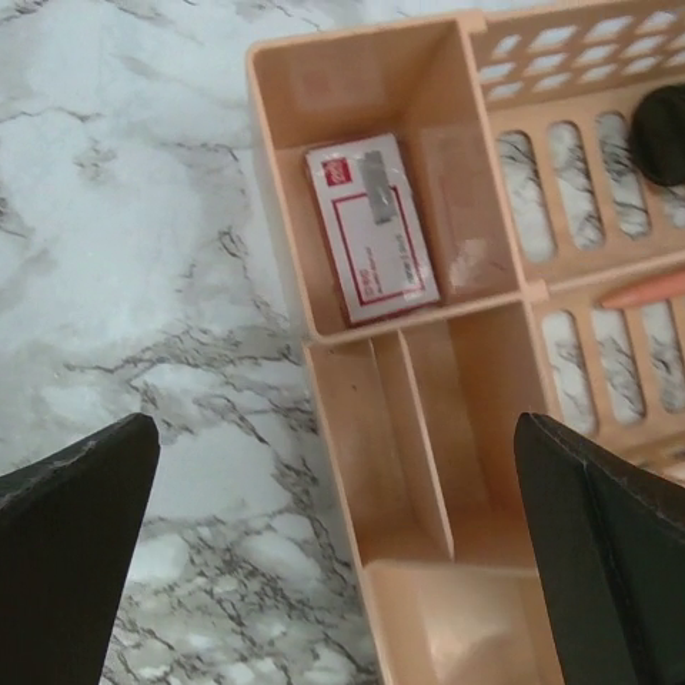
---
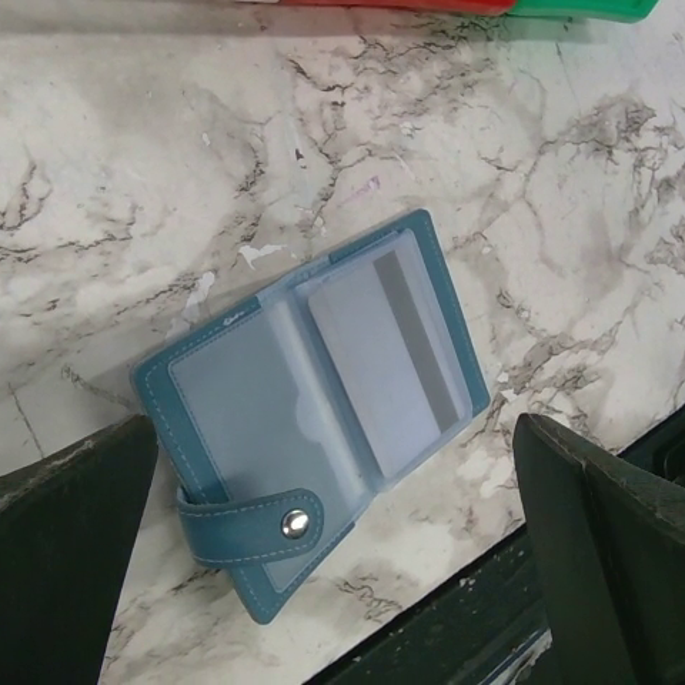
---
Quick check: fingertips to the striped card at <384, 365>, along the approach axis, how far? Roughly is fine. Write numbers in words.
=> Eight centimetres
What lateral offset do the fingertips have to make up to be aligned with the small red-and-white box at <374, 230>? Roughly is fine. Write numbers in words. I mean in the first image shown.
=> Right: one centimetre
